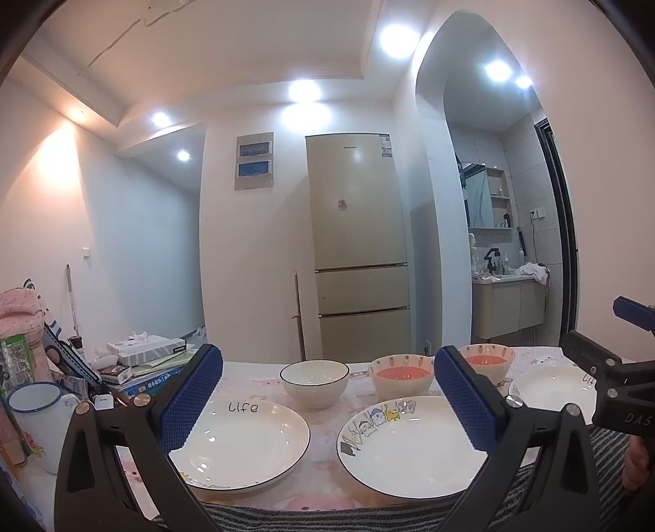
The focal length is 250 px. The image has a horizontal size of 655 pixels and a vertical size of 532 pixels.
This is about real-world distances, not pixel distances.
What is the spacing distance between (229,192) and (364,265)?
1.244m

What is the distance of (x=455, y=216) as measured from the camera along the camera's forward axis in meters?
1.447

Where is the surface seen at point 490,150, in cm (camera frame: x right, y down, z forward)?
(165.2, -123.4, 190.4)

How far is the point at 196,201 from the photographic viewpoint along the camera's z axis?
150.49 inches

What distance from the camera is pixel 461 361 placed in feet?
0.276

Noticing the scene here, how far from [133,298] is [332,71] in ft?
9.876

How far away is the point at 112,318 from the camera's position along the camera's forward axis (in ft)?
6.067

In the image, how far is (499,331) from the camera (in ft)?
4.804

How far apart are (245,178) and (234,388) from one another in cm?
176.1

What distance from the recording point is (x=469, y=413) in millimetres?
69

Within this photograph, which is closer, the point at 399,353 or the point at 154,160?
the point at 399,353

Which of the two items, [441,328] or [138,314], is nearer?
[441,328]

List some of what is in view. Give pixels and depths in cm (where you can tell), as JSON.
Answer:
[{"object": "cartoon plate", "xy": [405, 446], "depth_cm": 24.3}, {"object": "white bowl", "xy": [314, 383]}]

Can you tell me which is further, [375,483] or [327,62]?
[327,62]

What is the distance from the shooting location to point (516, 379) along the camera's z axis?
29.6 centimetres

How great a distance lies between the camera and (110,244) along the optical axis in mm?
1886

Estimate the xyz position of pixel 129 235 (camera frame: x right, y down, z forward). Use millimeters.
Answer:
(-2253, -433, 2209)

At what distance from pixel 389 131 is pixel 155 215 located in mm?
2978
